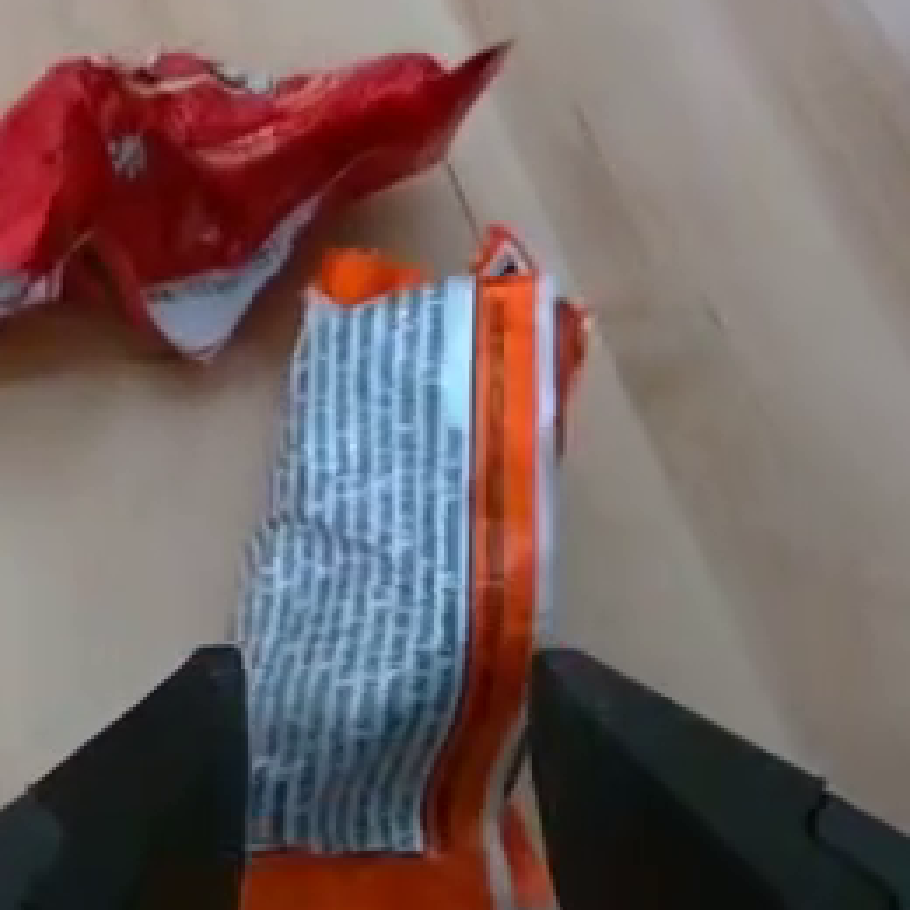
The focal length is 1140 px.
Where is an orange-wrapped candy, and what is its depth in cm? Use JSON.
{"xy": [393, 540], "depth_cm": 11.2}
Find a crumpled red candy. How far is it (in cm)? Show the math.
Location: (176, 180)
Opposite edges: (206, 56), (215, 350)
Size in pixels = √((215 − 206)² + (350 − 56)²) = 294 px
Real size ≈ 3.5 cm
Depth = focal length × real size ÷ size in pixels = 1140 × 3.5 ÷ 294 = 13.6 cm
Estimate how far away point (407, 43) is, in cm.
17.1
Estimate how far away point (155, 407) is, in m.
0.14
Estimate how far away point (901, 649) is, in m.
0.14
